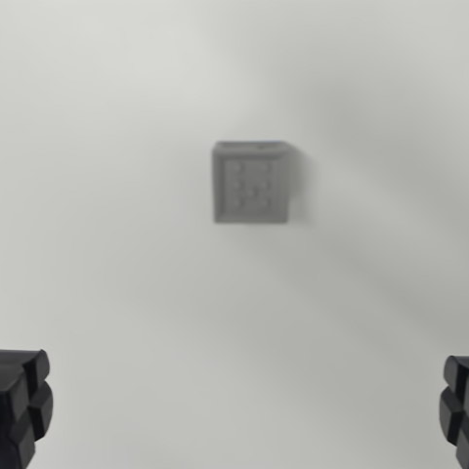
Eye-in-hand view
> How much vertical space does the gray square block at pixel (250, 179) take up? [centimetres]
5.2
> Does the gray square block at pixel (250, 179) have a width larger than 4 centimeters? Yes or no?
yes
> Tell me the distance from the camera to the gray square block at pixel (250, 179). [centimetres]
35.3
